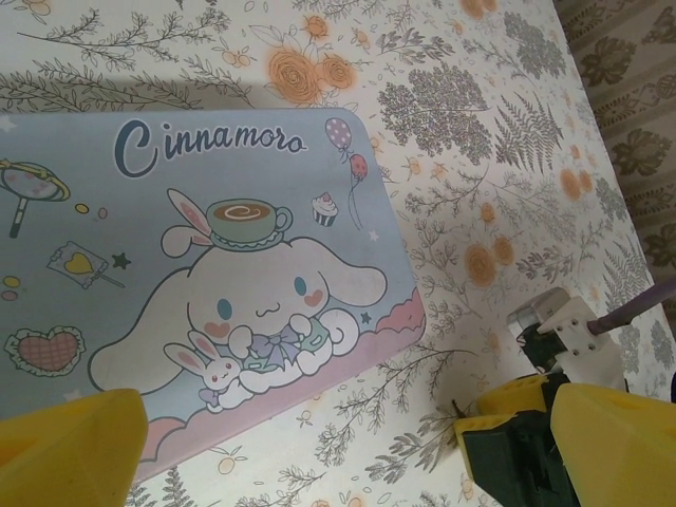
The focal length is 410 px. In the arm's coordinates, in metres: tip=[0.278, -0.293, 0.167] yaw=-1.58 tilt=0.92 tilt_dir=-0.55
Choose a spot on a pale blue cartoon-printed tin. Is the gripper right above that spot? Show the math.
Pale blue cartoon-printed tin: at (211, 264)
Where the gripper would land: (236, 396)
Gap right in the image ≈ -0.013 m
Gap up in the image ≈ 0.050 m
Image right, in the arm's axes = (cos(yaw), sin(yaw)) = (cos(-1.58), sin(-1.58)) = (-0.009, -1.000)
Image up, in the arm's axes = (-sin(yaw), cos(yaw)) = (1.000, -0.009)
Move = gap right × image right + gap up × image up = -0.013 × (-0.009, -1.000) + 0.050 × (1.000, -0.009) = (0.050, 0.013) m
New position = tip + move = (0.278, -0.293) + (0.050, 0.013) = (0.328, -0.280) m
Length of the move = √(0.050² + 0.013²) = 0.052 m
Lined up (within 0.02 m)? 0.052 ≥ 0.02, so no
